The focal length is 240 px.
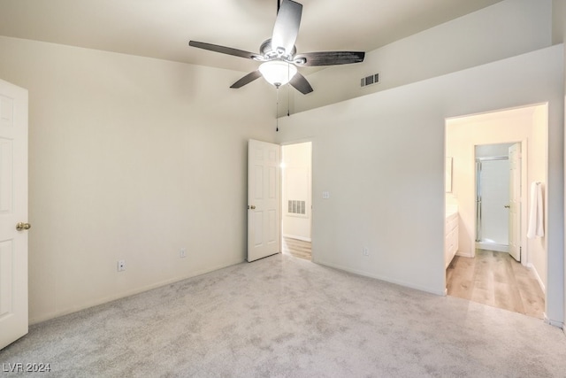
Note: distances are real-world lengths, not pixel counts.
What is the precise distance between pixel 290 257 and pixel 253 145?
2.13 m

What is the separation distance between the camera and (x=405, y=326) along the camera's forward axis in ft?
7.36

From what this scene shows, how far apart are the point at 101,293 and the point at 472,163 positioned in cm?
613

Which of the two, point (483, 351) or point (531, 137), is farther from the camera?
point (531, 137)

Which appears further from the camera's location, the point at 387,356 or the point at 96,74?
the point at 96,74

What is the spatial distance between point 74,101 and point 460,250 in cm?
631

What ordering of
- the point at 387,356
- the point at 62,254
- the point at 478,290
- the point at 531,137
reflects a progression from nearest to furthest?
the point at 387,356, the point at 62,254, the point at 478,290, the point at 531,137

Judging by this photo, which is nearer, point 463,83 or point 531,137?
point 463,83

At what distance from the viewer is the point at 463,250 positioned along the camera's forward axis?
453 centimetres

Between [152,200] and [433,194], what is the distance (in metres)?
3.53

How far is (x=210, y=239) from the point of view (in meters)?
3.68

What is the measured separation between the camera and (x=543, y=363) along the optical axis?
5.81ft

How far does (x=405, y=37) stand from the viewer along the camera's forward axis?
3.42 metres

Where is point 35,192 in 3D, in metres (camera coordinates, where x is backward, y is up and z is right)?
(-2.30, -0.03, -2.37)

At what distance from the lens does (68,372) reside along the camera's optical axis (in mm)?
1687

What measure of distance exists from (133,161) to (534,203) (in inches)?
196

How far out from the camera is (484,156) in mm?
5266

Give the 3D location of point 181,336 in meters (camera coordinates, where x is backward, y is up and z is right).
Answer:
(-2.09, -1.29, -0.88)

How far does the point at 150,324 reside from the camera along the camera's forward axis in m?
2.28

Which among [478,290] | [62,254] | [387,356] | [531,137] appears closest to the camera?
[387,356]

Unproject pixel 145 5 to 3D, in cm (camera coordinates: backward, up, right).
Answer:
(-215, 164, -123)

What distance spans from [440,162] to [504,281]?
6.59 ft

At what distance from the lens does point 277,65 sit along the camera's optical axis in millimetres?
2043
